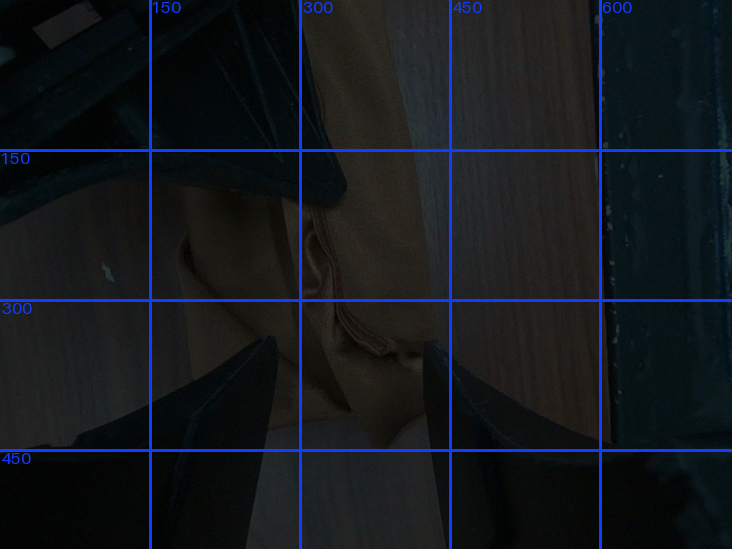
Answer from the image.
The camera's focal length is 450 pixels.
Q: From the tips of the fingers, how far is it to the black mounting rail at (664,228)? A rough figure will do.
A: About 18cm.
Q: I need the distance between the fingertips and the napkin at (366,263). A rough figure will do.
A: About 4cm.
